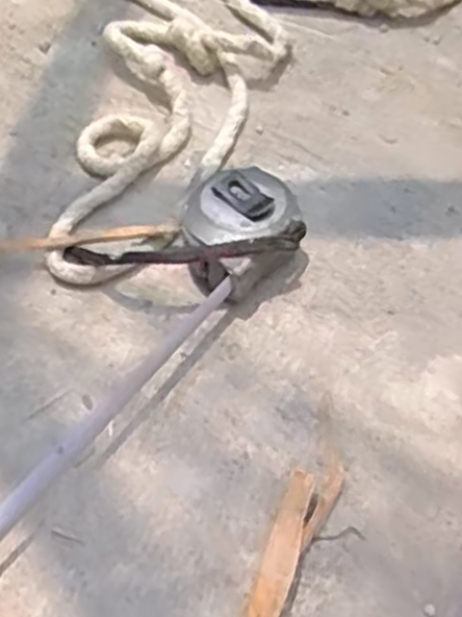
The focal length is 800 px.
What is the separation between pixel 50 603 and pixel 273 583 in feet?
0.309

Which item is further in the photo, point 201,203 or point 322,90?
point 322,90

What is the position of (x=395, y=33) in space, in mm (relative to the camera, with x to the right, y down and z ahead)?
(117, -194, 567)

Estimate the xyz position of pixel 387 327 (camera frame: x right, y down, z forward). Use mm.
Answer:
(82, 10, 420)

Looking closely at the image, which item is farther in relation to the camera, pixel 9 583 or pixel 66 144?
pixel 66 144

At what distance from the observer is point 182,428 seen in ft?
1.271

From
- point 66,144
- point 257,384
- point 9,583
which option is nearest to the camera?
point 9,583

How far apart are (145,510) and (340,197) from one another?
219 mm

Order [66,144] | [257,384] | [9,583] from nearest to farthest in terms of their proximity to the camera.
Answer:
[9,583], [257,384], [66,144]

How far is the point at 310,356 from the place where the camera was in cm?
41.1

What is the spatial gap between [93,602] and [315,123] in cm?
31.8

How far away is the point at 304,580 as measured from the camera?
343 millimetres

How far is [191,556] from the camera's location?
34.9cm

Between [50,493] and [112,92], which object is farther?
[112,92]

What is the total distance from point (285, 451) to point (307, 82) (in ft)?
0.884

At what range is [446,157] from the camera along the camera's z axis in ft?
1.620

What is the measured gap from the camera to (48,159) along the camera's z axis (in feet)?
1.628

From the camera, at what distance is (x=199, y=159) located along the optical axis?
0.498m

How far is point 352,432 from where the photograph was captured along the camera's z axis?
38.4 cm

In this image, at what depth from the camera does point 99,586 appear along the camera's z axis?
1.118 ft

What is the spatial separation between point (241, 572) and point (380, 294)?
16.7cm

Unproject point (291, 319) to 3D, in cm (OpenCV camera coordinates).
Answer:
(3.2, 0.6, 42.4)

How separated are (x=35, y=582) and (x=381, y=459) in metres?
0.164
